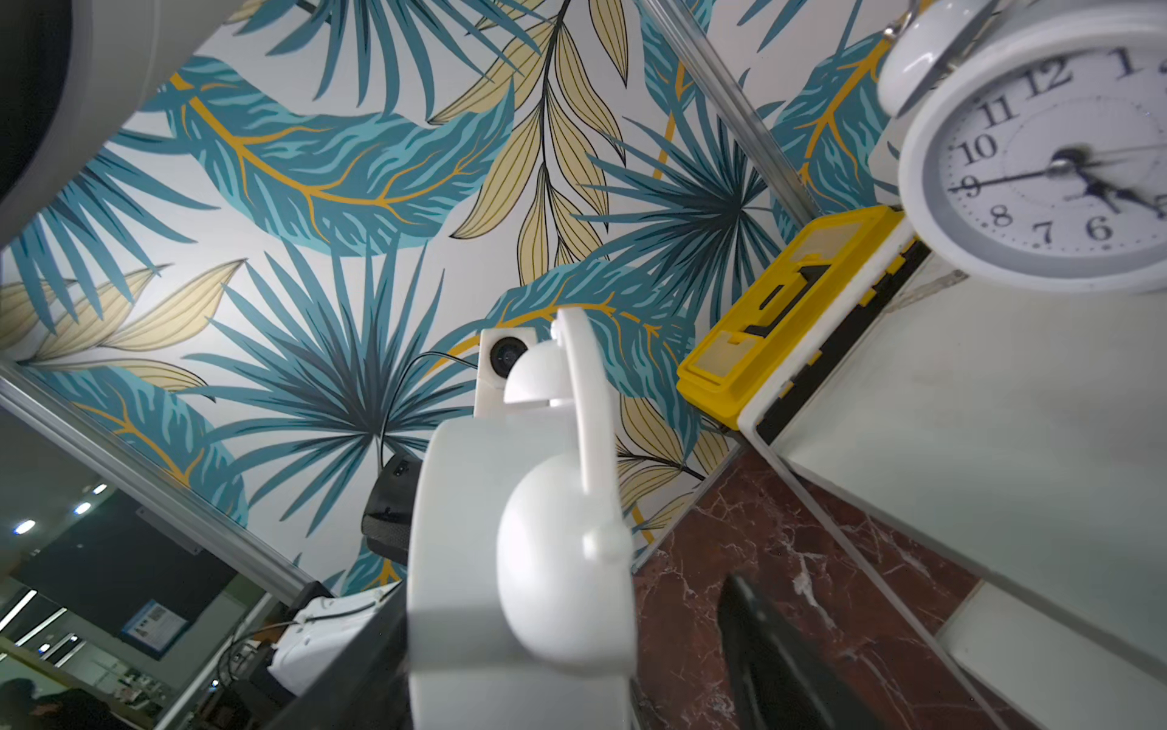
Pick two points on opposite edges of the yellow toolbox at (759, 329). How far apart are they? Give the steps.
Physical span ≈ 34.9 cm
Endpoints: (698, 407), (854, 211)
Span in the image = sqrt((854 - 698)^2 + (407 - 211)^2) = 251 px
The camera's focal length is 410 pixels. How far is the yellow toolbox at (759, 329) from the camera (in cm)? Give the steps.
Depth = focal length * physical span / span in the image = 410 * 34.9 / 251 = 57.0 cm
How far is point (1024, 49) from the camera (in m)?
0.108
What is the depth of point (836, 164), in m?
0.640
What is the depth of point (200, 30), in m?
0.519
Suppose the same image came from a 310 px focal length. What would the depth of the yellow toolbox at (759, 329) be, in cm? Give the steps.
Depth = focal length * physical span / span in the image = 310 * 34.9 / 251 = 43.1 cm
